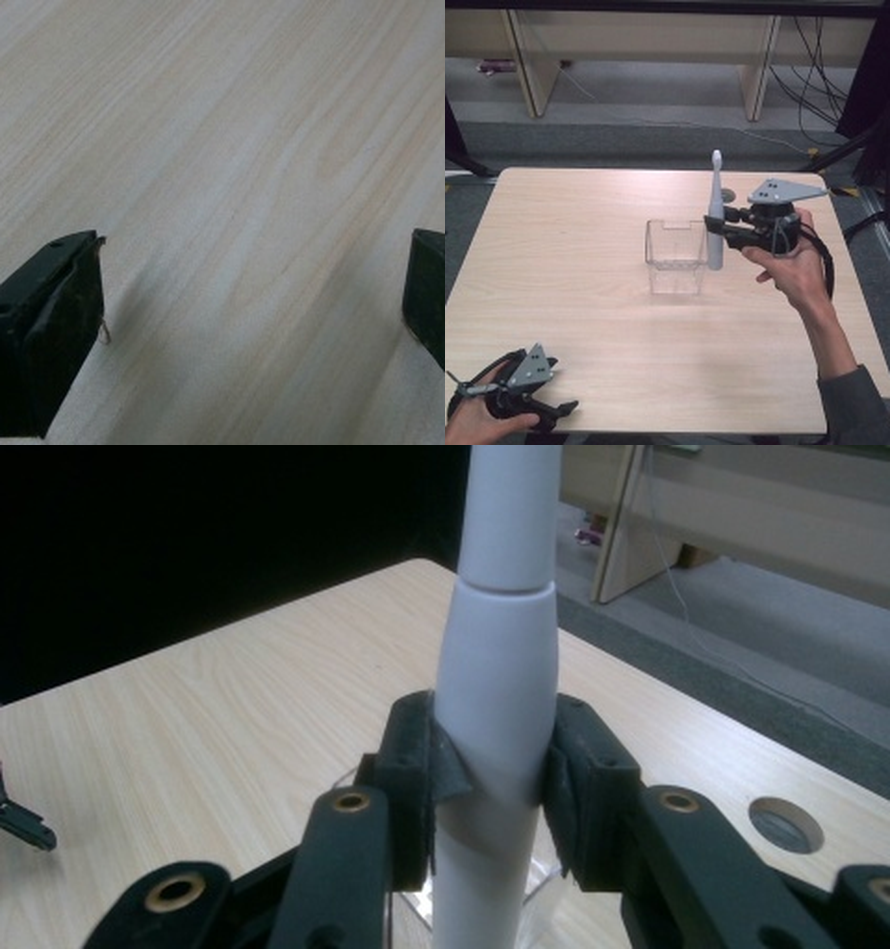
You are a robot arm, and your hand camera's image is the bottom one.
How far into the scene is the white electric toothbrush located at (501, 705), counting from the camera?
3.2 inches
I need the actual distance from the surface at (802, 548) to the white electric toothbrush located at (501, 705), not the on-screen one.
63.5 inches
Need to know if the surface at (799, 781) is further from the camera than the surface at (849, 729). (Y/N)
N
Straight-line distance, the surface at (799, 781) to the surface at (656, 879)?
16.4 inches
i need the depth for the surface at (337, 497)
28.3 inches
